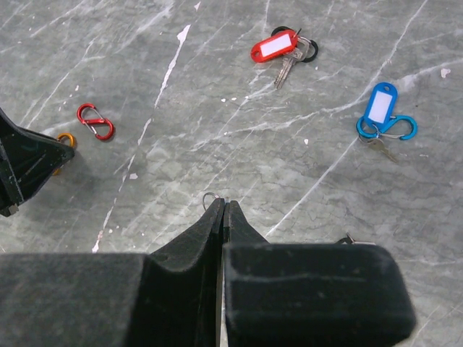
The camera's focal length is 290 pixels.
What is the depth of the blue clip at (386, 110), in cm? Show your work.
Real size ≈ 5.1 cm
Edge pixels: (386, 137), (388, 83)
Size in the image = √((388 − 386)² + (137 − 83)²) = 54 px
Depth = focal length × real size / size in the image = 290 × 5.1 / 54 = 27.4 cm
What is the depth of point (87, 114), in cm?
31.5
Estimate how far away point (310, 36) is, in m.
0.29
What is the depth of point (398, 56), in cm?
26.9
